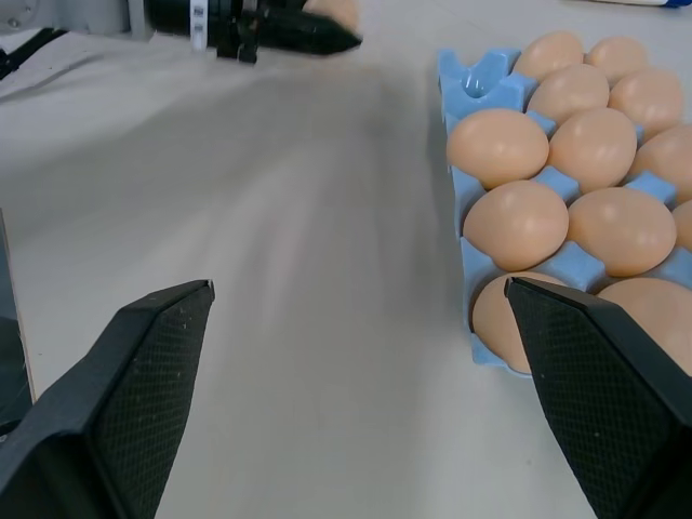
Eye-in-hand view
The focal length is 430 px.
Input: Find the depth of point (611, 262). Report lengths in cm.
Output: The distance between the lens and point (611, 262) is 18.6 centimetres.
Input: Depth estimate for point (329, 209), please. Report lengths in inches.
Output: In camera coordinates, point (329, 209) has a depth of 9.8 inches.
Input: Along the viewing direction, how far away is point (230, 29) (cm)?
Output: The camera is separated from point (230, 29) by 25.8 centimetres.
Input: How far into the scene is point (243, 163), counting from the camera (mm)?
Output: Point (243, 163) lies at roughly 270 millimetres from the camera.
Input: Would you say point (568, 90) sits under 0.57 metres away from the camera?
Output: yes
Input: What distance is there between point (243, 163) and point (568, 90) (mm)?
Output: Taking depth into account, point (243, 163) and point (568, 90) are 198 millimetres apart.
